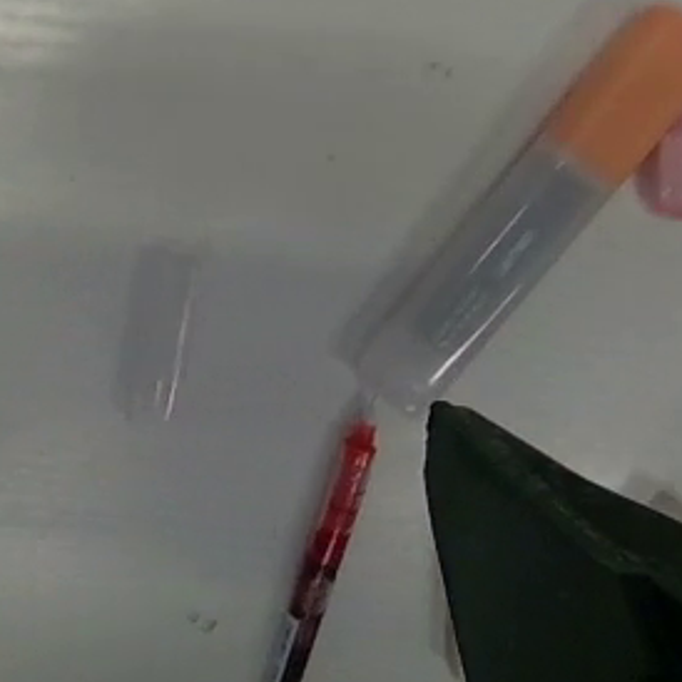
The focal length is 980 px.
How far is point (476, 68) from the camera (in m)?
0.251
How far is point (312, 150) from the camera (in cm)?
25.1
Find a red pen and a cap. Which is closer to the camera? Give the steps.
Red pen: pixel (327, 548), depth ~ 27.1 cm
Cap: pixel (658, 63), depth ~ 24.0 cm
Compare the depths: 24.0 < 27.1
Closer to the camera: cap
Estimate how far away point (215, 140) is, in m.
0.248
